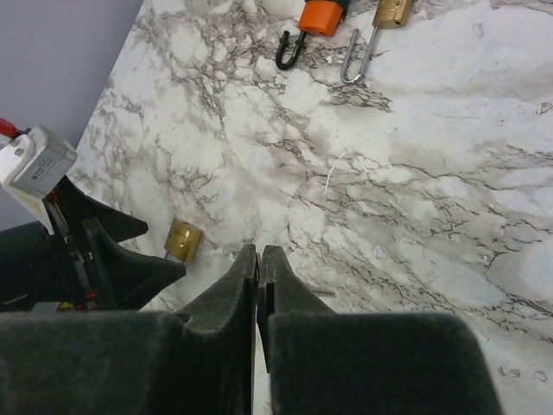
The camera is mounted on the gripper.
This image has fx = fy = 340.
(1) Depth of pixel (264, 151) from the viewer? No need to be exact. Write numbers in words.
Solution: Thirty-six centimetres.
(2) Depth of pixel (359, 281) from the viewer? No need to be exact. Write numbers in words.
Solution: Twenty-seven centimetres.
(3) Depth of pixel (133, 195) from the viewer? No need to be exact. Write numbers in words.
Solution: Fifty centimetres.
(4) Depth of pixel (429, 22) from the viewer? No need to be exact. Write numbers in words.
Solution: Twenty-eight centimetres.
(5) Depth of pixel (393, 153) from the viewer? No need to be exact. Write numbers in words.
Solution: Twenty-seven centimetres.
